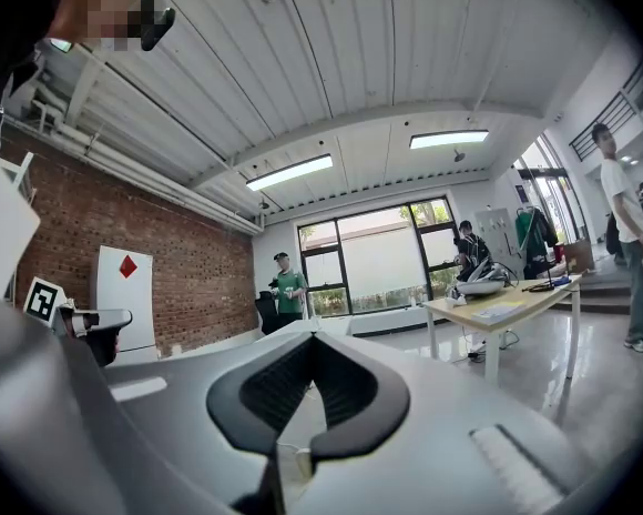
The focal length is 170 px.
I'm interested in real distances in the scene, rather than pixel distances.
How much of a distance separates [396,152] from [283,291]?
2.753m

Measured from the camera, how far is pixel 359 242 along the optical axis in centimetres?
355.8

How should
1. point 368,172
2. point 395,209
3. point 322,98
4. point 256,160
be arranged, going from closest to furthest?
point 322,98 < point 256,160 < point 368,172 < point 395,209

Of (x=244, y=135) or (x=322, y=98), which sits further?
(x=244, y=135)

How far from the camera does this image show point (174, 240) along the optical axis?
1.932m

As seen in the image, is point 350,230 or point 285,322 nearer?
point 285,322

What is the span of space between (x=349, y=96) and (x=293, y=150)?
995mm

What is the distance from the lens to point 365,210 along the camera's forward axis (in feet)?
11.629

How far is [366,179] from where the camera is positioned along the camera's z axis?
2.919 metres

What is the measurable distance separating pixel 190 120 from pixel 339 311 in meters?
3.909

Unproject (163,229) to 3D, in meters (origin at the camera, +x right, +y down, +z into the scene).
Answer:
(-2.189, -0.372, 1.765)

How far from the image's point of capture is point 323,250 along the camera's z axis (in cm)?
372.3

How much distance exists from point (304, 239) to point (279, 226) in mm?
647

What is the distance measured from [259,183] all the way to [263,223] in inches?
67.32

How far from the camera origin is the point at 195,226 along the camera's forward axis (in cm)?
233.5

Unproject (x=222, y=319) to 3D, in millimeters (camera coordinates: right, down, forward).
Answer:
(-1705, 1079, 2546)

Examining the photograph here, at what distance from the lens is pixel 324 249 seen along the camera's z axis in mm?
3715

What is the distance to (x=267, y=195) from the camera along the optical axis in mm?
2963

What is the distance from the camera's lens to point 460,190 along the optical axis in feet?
9.381

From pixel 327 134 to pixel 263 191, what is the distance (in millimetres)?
1650

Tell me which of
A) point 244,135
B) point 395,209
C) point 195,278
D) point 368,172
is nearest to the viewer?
point 244,135

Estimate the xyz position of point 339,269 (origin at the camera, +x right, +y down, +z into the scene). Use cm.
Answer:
(39.6, 25.2, 358.8)

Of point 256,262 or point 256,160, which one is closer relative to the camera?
point 256,160
